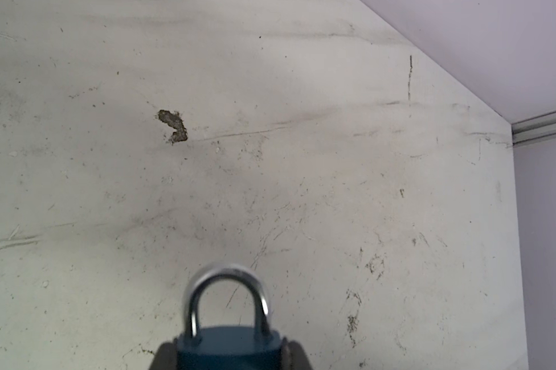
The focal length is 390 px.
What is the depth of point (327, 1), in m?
0.480
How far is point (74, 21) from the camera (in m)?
0.303
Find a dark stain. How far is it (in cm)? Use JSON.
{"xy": [168, 117], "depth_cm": 32.7}
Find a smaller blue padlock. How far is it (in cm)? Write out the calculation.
Pixel: (228, 357)
Edges: (178, 359), (279, 359)
Apparent size = 279 − 178 = 101 px
Physical size ≈ 2.2 cm
Distance from the camera = focal length × physical size / apparent size = 390 × 2.2 / 101 = 8.5 cm
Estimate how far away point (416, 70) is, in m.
0.552
